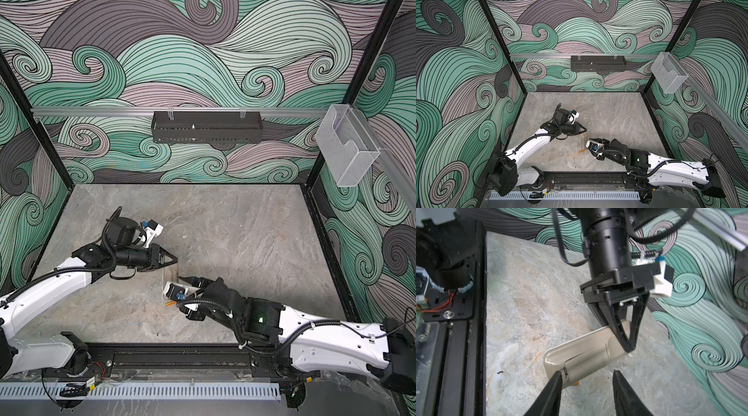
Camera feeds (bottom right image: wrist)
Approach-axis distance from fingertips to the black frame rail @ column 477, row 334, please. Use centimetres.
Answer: about 14.8 centimetres
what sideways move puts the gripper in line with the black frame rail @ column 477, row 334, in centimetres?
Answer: 23.9 centimetres left
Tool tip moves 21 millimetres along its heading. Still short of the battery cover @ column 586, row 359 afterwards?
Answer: yep
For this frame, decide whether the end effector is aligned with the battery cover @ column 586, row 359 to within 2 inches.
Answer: yep
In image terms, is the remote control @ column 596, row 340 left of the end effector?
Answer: nope
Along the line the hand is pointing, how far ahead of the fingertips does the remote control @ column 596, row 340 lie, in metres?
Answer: about 0.055 metres
